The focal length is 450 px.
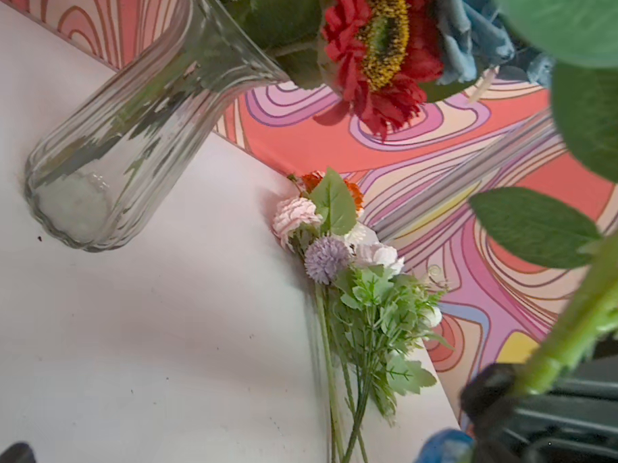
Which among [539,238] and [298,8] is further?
[298,8]

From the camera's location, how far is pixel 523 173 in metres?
0.91

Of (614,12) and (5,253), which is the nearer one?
(614,12)

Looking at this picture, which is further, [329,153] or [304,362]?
[329,153]

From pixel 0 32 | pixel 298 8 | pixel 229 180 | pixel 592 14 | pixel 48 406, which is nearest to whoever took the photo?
pixel 592 14

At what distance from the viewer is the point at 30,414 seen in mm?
259

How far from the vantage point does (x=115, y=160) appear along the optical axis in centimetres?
30.5

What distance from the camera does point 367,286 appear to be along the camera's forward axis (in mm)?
524

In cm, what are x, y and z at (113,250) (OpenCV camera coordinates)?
(-17.0, 1.5, 37.4)

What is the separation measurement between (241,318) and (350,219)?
0.852 ft

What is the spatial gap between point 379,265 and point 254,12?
1.071 feet

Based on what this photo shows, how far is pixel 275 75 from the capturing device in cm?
27.2

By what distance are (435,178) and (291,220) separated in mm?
464

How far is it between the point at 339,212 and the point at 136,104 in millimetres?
417

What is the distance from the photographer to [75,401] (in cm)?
28.5

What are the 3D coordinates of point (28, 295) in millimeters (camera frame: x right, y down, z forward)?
(-194, 42, 293)

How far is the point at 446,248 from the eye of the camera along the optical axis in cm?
95.5

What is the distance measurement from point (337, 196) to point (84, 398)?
452 millimetres

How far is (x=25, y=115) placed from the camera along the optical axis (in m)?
0.37

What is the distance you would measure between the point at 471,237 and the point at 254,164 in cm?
47.0

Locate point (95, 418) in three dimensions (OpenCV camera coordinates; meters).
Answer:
(-0.143, 0.117, 0.291)

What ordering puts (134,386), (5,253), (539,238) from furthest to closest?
(134,386) > (5,253) > (539,238)

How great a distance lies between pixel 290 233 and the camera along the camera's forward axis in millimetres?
615
